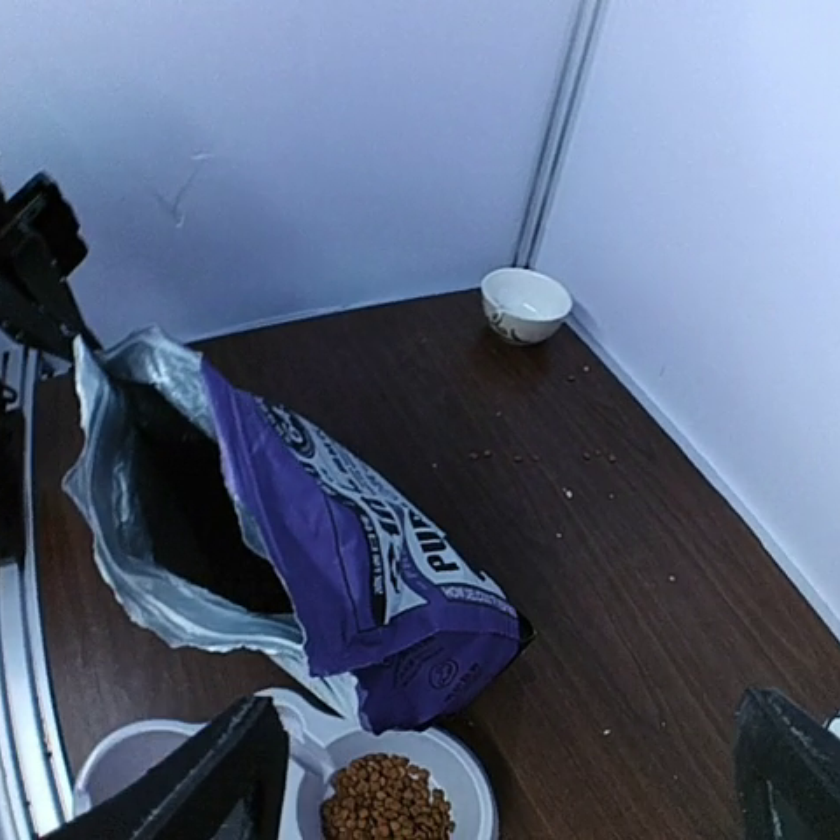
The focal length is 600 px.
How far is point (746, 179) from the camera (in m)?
0.566
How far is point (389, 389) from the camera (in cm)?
66.8
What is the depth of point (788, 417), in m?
0.593
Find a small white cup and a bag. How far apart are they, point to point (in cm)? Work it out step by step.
Small white cup: at (510, 296), depth ≈ 78.6 cm
Bag: at (396, 630), depth ≈ 27.6 cm
Gap in the image plane ≈ 27.2 cm
Depth gap = 78.6 - 27.6 = 51.0 cm
Distance = sqrt(gap in the image plane^2 + depth gap^2) = sqrt(27.2^2 + 51.0^2) = 57.8 cm
